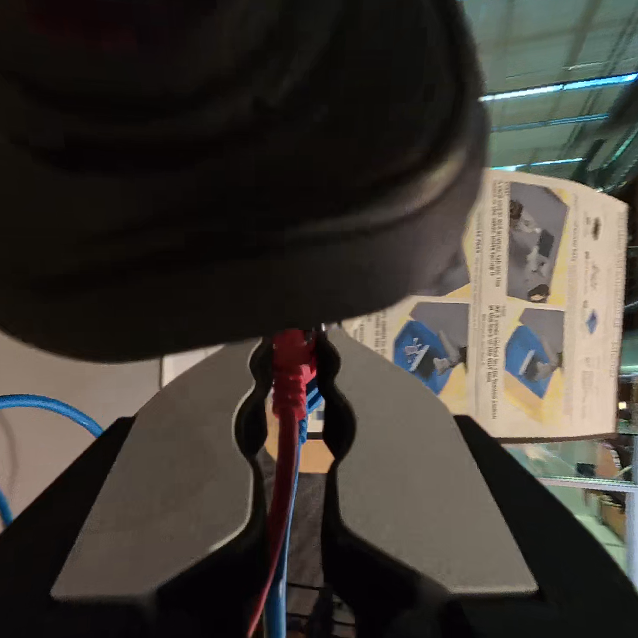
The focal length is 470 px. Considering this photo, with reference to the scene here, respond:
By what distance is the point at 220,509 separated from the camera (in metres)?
0.072

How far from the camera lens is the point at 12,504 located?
1.061 ft

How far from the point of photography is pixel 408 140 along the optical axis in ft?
0.122

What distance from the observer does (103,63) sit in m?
0.036

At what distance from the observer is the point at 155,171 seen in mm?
35

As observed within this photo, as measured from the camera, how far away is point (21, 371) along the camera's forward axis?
338 mm

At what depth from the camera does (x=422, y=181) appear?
38 millimetres

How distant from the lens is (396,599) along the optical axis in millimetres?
63

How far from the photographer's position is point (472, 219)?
514 millimetres
